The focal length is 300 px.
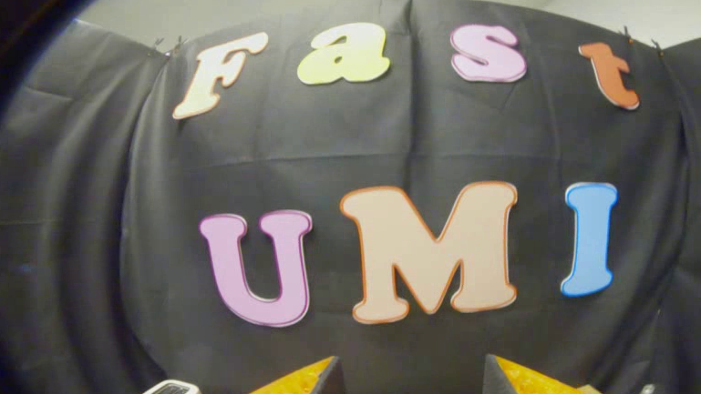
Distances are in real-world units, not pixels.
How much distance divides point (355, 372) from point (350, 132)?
607 mm

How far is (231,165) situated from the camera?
68.2 centimetres

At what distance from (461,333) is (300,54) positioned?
34.33 inches

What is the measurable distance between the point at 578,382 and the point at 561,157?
2.277ft

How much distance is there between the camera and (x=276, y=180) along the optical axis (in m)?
0.647

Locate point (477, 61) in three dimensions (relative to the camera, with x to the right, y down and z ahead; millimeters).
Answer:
(278, -399, 621)

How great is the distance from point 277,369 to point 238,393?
0.200 m

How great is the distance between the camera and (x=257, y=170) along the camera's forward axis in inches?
26.07

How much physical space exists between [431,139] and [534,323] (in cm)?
52.1

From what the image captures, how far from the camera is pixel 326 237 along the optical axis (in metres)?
0.605

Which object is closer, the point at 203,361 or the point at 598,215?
the point at 598,215

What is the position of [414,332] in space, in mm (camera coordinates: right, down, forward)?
(123, 322, 549)

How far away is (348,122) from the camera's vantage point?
25.03 inches

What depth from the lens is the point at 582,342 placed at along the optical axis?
1.573 feet

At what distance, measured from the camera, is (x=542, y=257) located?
0.523m

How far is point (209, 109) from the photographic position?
732 mm

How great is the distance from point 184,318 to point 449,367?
2.294 ft

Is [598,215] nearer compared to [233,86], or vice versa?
[598,215]

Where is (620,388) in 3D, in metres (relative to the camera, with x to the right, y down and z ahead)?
(0.751, 0.619, 0.408)

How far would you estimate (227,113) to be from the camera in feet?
2.341
